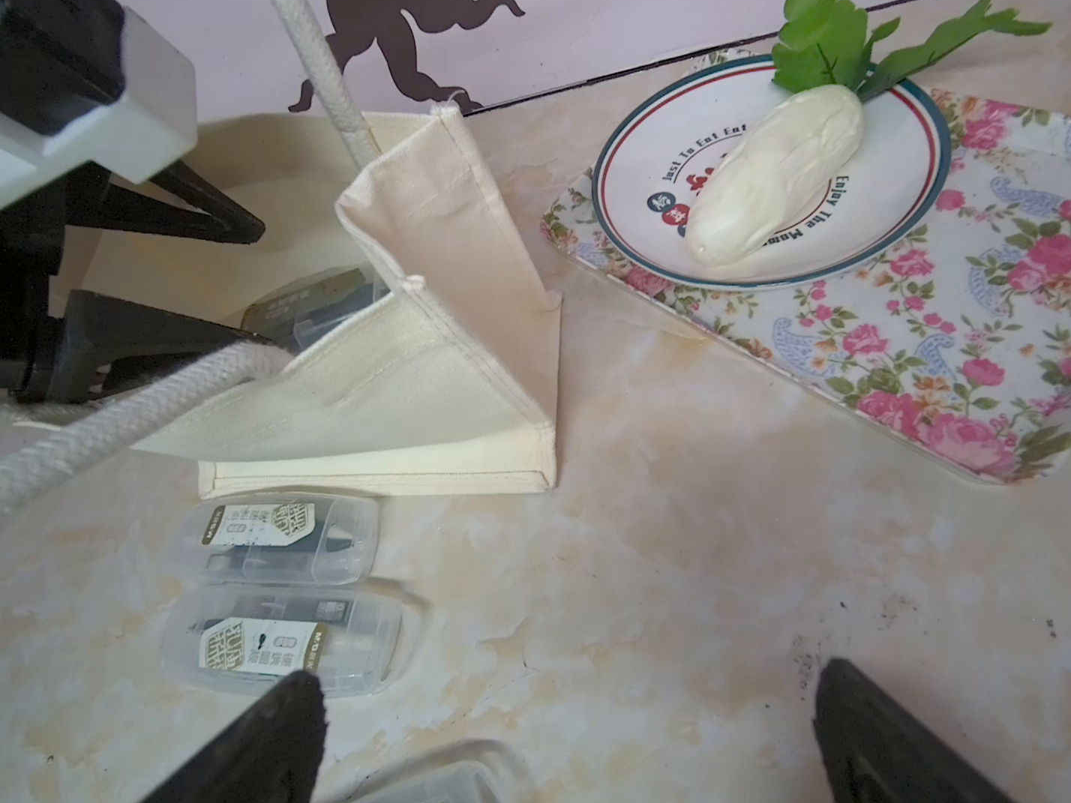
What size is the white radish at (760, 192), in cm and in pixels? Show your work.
True size ≈ 12.4 cm
Endpoints: (699, 261), (852, 92)
Size in pixels = √((852 − 699)² + (261 − 92)²) = 228 px
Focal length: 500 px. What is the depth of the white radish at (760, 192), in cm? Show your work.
Depth = focal length × true size / size in pixels = 500 × 12.4 / 228 = 27.2 cm
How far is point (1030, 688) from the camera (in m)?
0.183
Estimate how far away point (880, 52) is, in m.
0.363
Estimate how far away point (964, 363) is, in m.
0.242
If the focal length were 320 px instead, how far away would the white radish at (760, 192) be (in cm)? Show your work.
Depth = focal length × true size / size in pixels = 320 × 12.4 / 228 = 17.4 cm
